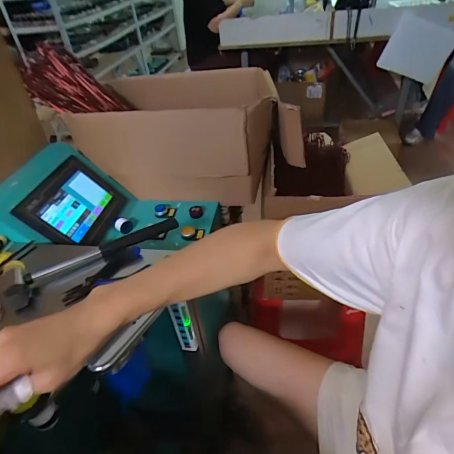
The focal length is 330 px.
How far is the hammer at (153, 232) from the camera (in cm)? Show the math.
Edges: (5, 293), (178, 226)
Physical size across the line of sight ≈ 28.7 cm
Size in the image = √((178 − 5)² + (293 − 226)²) = 186 px
Depth = focal length × physical size / size in the image = 330 × 28.7 / 186 = 50.9 cm
